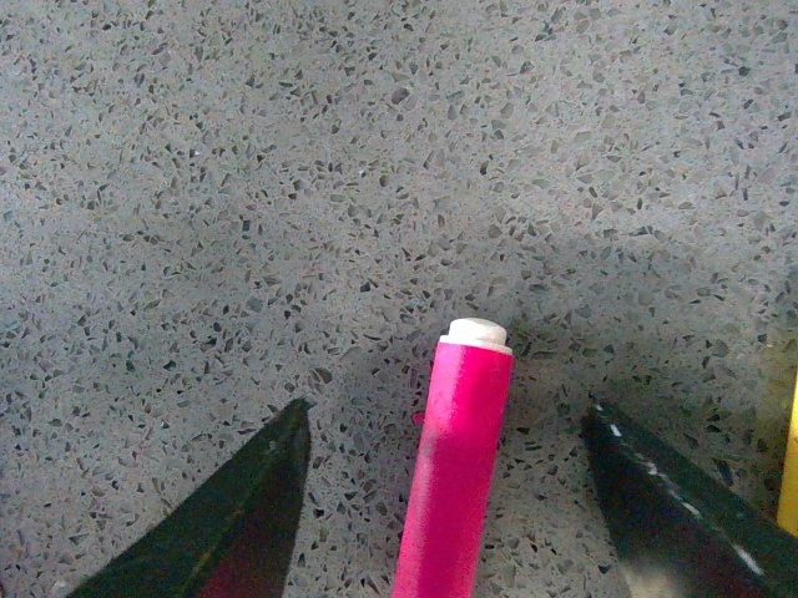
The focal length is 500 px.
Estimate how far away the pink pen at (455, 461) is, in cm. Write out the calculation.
Actual size ≈ 1.4 cm
Endpoints: (418, 455), (493, 468)
Apparent size = sqrt((493 - 418)^2 + (468 - 455)^2) = 76 px
Depth = focal length * actual size / apparent size = 500 * 1.4 / 76 = 9.2 cm
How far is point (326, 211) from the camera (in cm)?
11.8
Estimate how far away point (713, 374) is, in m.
0.101
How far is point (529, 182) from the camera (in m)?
0.112
